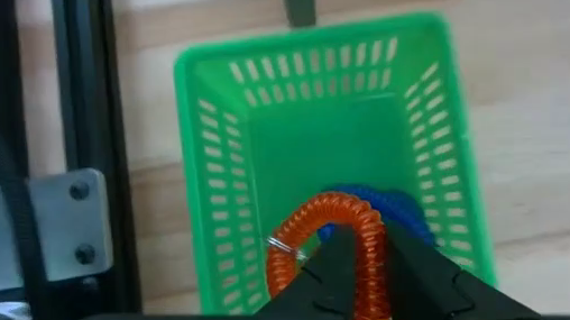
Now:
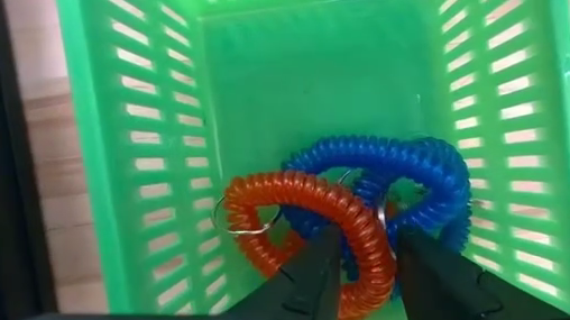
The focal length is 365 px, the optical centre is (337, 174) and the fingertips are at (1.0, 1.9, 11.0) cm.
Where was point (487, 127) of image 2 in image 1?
[436, 189]
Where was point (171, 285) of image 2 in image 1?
[230, 292]
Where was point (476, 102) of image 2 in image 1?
[430, 172]
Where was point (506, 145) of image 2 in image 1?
[447, 202]
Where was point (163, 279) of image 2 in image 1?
[226, 288]
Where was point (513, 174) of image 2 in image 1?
[451, 221]
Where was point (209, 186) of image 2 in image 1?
[250, 229]
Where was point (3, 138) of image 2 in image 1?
[117, 197]
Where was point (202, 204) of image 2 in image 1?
[246, 241]
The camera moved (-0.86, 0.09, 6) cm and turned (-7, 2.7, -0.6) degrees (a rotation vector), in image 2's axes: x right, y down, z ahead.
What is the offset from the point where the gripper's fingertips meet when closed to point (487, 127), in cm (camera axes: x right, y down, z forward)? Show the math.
Same point in image 1: (436, 189)
Lens distortion: small
Without the rotation = (436, 189) rotated by (7, -2.7, 0.6) degrees = (418, 145)
Disparity in x = 418 - 487 = -69 px
Pixels from centre = 418 - 337 = 81 px
Depth = (focal length * move right - pixels from centre * move ahead) / disparity = (365 * (-0.86) - 81 * 6) / (-69) = (-313.9 - 486) / (-69) = -799.9 / (-69) = 11.6 cm
Right of the camera = (x - centre x) * depth / focal length = (487 - 337) * 11.6 / 365 = 4.8 cm
Down from the camera = (y - centre y) * depth / focal length = (127 - 174) * 11.6 / 365 = -1.5 cm
Offset = (right, down, depth) - fingertips = (4.8, -1.5, 11.6) - (1.0, 1.9, 11.0) = (3.8, -3.4, 0.6) cm
If I closed now, would that point be between the fingertips? no
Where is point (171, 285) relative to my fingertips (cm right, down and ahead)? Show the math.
Same point in image 1: (230, 292)
Lens distortion: small
Without the rotation = (230, 292) rotated by (7, -2.7, 0.6) degrees = (214, 245)
Disparity in x = 214 - 171 = 43 px
Pixels from centre = 214 - 337 = -123 px
Depth = (focal length * move right - pixels from centre * move ahead) / disparity = (365 * (-0.86) - (-123) * 6) / 43 = (-313.9 - (-738)) / 43 = 424.1 / 43 = 9.9 cm
Right of the camera = (x - centre x) * depth / focal length = (171 - 337) * 9.9 / 365 = -4.5 cm
Down from the camera = (y - centre y) * depth / focal length = (285 - 174) * 9.9 / 365 = 3.0 cm
Offset = (right, down, depth) - fingertips = (-4.5, 3.0, 9.9) - (1.0, 1.9, 11.0) = (-5.5, 1.1, -1.1) cm
If I closed now, would that point be between the fingertips? no
